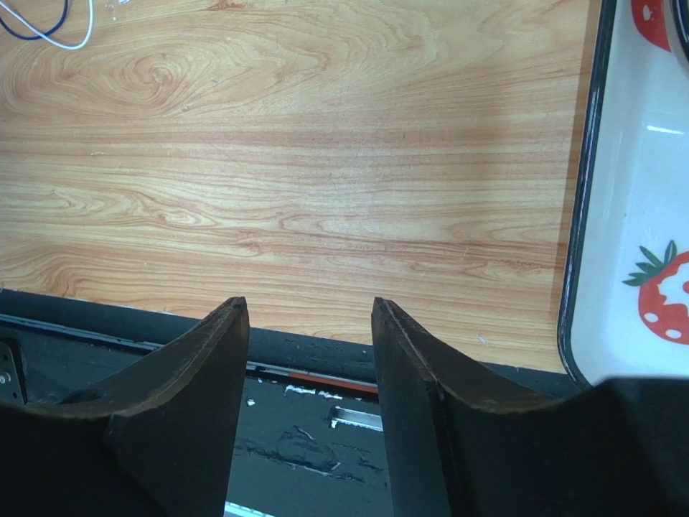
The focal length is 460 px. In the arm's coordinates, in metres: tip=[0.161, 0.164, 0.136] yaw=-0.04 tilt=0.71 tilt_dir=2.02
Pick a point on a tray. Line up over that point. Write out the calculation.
Tray: at (633, 194)
Spot straight below the gripper: (394, 231)
Gap right in the picture ≈ 0.110 m
Gap up in the picture ≈ 0.027 m
Picture right, in the arm's axes = (cos(yaw), sin(yaw)) = (cos(-0.04), sin(-0.04)) = (0.999, -0.040)
Picture up, in the arm's axes = (-sin(yaw), cos(yaw)) = (0.040, 0.999)
Move = gap right · picture right + gap up · picture up = 0.110 · (0.999, -0.040) + 0.027 · (0.040, 0.999) = (0.111, 0.023) m
New position = tip + move = (0.161, 0.164) + (0.111, 0.023) = (0.272, 0.187) m
Distance to move = √(0.111² + 0.023²) = 0.113 m
Lined up before the move (within 0.02 m)? 0.113 ≥ 0.02, so no
